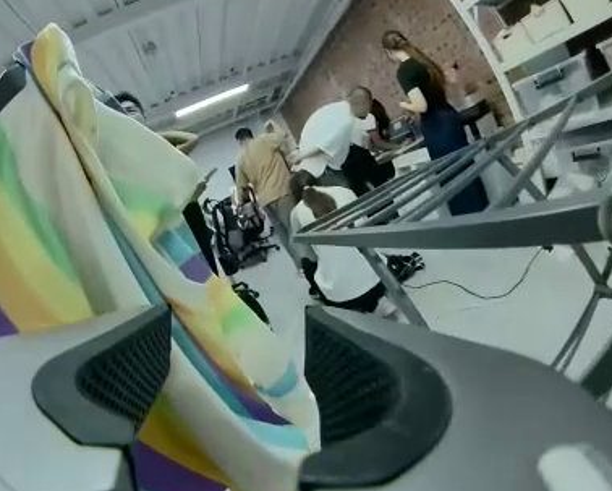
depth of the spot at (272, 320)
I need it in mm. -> 1926 mm
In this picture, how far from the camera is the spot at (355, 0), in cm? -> 195 cm
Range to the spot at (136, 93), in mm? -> 2175 mm
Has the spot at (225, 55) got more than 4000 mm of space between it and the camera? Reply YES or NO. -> NO
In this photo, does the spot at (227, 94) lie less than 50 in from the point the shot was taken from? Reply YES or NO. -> NO
